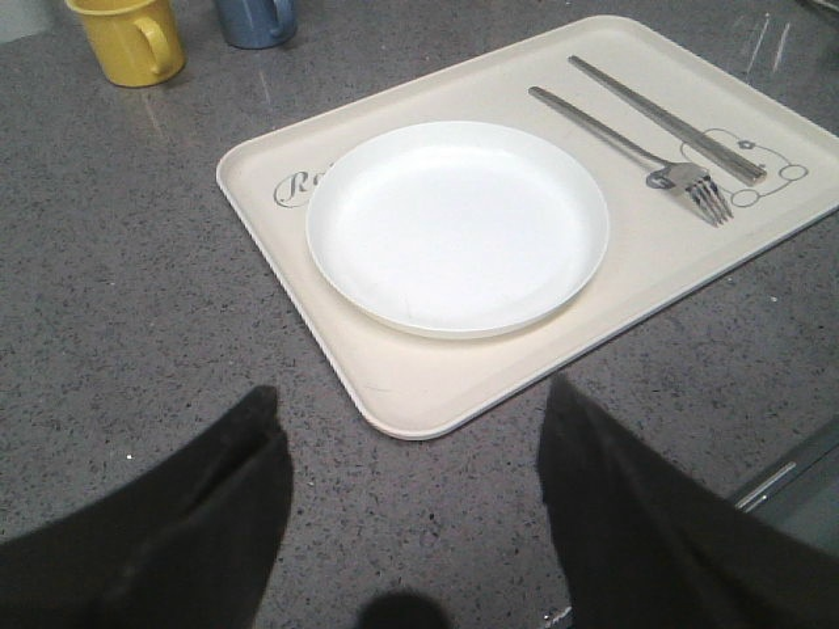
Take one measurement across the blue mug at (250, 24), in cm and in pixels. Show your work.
Physical size ≈ 6.5 cm
Opposite edges: (220, 24), (296, 24)
Size in pixels = 296 - 220 = 76 px
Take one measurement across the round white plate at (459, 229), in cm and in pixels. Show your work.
Physical size ≈ 18.0 cm
Opposite edges: (307, 229), (607, 229)
Size in pixels = 607 - 307 = 300 px
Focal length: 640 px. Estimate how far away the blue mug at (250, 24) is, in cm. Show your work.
Distance = focal length * physical size / size in pixels = 640 * 6.5 / 76 = 54.7 cm
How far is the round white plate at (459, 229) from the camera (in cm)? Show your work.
Distance = focal length * physical size / size in pixels = 640 * 18.0 / 300 = 38.4 cm
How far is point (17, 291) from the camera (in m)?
0.387
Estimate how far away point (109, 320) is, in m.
0.370
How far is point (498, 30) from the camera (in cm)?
56.5
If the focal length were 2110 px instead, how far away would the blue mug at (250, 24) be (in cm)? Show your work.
Distance = focal length * physical size / size in pixels = 2110 * 6.5 / 76 = 180.5 cm
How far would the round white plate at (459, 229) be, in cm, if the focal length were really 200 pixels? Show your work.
Distance = focal length * physical size / size in pixels = 200 * 18.0 / 300 = 12.0 cm
